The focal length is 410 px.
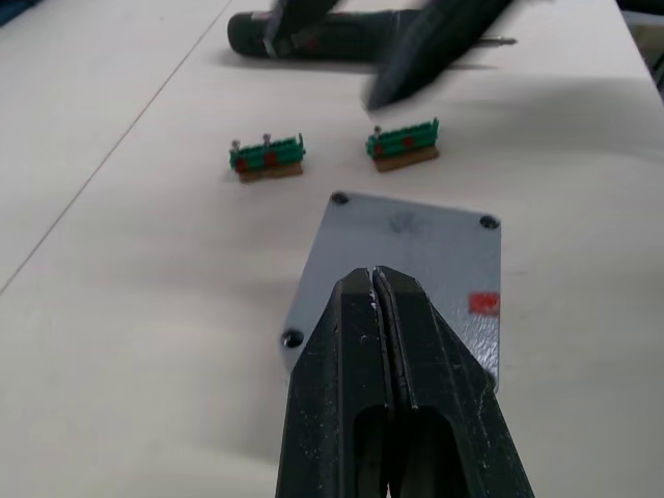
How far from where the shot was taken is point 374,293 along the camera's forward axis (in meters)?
0.076

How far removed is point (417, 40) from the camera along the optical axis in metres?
0.126

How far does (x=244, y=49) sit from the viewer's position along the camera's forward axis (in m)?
0.333

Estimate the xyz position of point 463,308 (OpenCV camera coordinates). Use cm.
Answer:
(4.2, 2.0, 13.1)

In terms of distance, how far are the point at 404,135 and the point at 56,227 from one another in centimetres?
21.8

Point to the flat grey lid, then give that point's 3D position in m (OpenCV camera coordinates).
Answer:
(411, 258), at (0.028, 0.004, 0.144)

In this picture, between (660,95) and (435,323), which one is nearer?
(435,323)

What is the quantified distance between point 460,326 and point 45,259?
22.5 centimetres

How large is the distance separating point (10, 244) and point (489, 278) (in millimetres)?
261

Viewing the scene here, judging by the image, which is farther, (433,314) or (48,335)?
(48,335)

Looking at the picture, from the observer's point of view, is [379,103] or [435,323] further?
[379,103]

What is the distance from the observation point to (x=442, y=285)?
137 millimetres

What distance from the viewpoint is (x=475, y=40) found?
12.8cm

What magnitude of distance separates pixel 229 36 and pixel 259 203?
0.572ft

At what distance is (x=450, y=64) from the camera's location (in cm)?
13.2

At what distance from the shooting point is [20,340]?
0.196 metres

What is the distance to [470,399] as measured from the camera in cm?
5.9

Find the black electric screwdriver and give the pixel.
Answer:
[332, 33]

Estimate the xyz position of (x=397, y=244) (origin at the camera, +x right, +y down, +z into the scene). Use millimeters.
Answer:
(24, -1, 149)
